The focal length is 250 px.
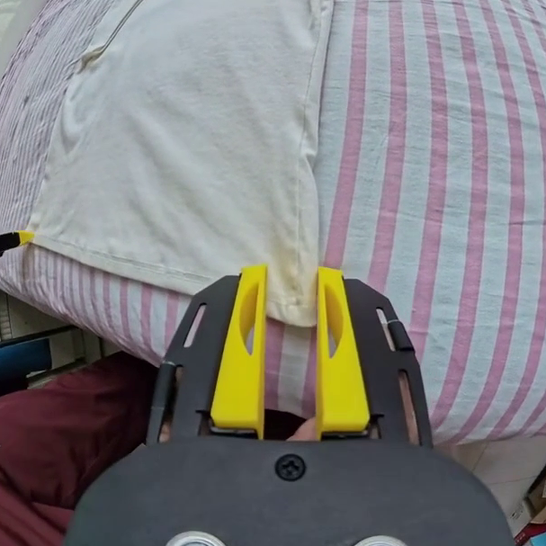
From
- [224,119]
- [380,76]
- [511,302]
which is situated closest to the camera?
[511,302]

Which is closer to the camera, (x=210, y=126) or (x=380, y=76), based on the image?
(x=380, y=76)

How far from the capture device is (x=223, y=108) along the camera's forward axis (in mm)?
212

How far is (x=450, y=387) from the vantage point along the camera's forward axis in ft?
0.500

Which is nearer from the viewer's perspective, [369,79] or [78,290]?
[369,79]

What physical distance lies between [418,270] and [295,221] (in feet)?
0.328

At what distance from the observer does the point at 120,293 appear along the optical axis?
256 millimetres

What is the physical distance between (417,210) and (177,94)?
0.272m

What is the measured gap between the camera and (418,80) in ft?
0.516

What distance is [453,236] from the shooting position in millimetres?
157

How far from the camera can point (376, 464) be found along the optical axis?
0.141 feet

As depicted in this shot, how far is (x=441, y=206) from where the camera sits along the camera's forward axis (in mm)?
160

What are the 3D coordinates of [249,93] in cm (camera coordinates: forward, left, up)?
(20.3, 2.5, 16.8)

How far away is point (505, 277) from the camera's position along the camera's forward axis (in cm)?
14.0

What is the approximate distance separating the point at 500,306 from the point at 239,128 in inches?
10.47

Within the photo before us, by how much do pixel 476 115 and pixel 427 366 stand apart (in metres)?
0.212

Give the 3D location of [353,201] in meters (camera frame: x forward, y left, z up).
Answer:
(0.183, -0.061, 0.056)

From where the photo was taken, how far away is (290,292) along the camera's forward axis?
189 mm

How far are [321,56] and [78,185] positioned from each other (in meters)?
0.353

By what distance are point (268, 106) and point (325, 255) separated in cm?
14.2

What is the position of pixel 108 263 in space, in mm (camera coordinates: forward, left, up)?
(259, 192, 11)

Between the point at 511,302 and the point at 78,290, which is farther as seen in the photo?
the point at 78,290

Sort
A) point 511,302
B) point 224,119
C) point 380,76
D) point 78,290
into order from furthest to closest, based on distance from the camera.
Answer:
point 78,290 > point 224,119 > point 380,76 > point 511,302
